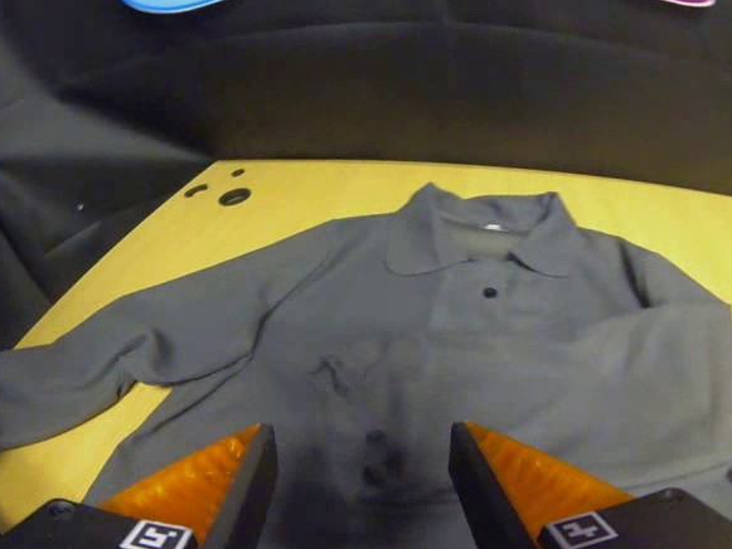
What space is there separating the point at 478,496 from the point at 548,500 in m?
0.024

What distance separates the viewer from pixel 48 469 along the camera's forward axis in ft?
0.797

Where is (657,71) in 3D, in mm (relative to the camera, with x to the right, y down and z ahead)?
(355, -270, 331)

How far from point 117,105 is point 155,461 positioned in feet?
2.147

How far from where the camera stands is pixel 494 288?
1.252ft

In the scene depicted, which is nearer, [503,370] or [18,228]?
[503,370]

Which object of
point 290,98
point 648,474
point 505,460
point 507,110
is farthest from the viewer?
point 290,98

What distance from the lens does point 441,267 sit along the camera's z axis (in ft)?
1.359

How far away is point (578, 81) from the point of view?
38.9cm

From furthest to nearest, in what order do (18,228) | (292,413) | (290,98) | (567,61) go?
(18,228) > (290,98) > (567,61) > (292,413)

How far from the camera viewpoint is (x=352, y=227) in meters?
0.474

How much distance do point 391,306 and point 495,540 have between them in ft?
0.993

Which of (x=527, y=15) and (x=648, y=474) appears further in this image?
(x=527, y=15)

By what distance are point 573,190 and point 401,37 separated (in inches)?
12.90

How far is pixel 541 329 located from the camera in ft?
1.081

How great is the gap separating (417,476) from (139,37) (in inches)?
26.92

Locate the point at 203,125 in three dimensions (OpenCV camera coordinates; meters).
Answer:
(-0.270, -0.282, 0.595)

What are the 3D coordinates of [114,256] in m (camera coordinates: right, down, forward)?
(-0.381, -0.029, 0.530)

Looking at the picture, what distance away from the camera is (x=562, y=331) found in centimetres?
32.0

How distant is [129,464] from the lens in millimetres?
244

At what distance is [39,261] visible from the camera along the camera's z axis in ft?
2.063

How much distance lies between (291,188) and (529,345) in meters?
0.438

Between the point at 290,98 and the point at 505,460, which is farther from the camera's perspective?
the point at 290,98
